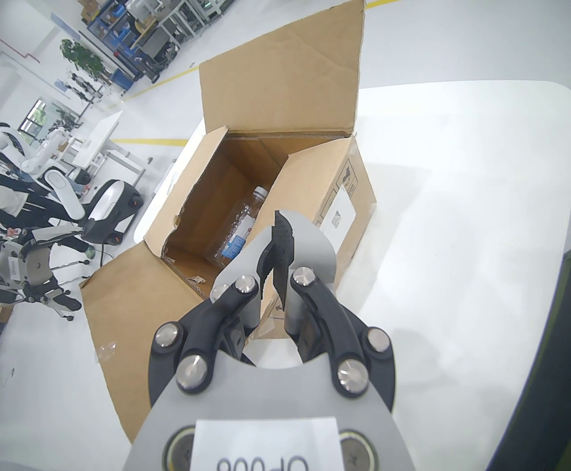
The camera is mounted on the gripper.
how much farther is the surface at (424, 27) compared to the surface at (401, 225) Answer: Approx. 0.885 m
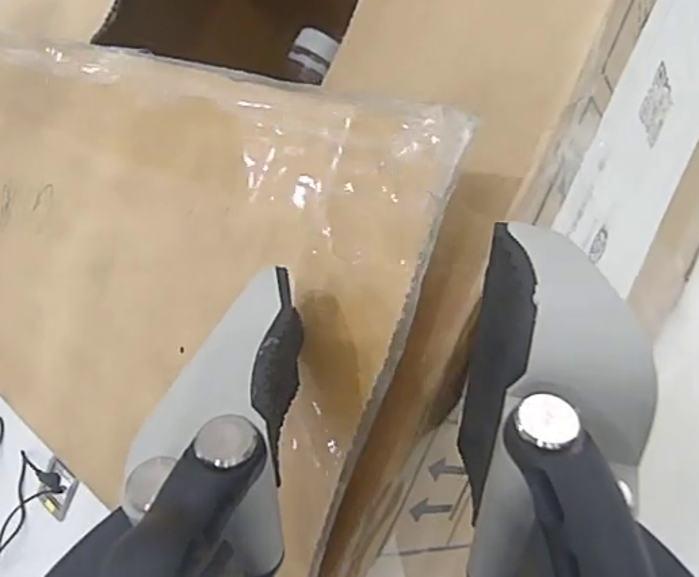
how much farther is the surface at (614, 94) compared to the surface at (537, 386) Answer: Approx. 0.051 m
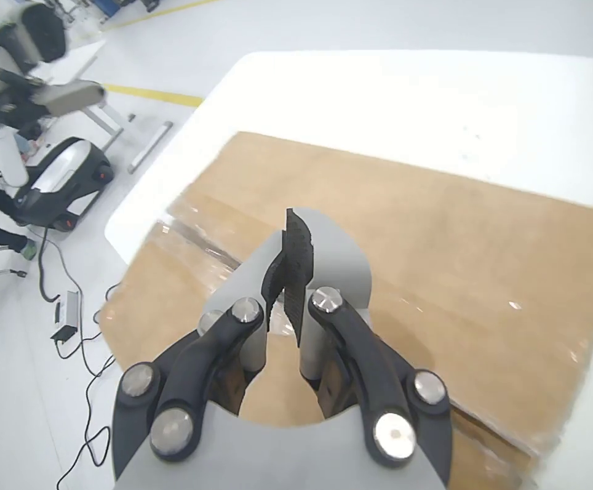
how much farther is the surface at (338, 142) compared to the surface at (511, 313) Answer: Approx. 0.325 m
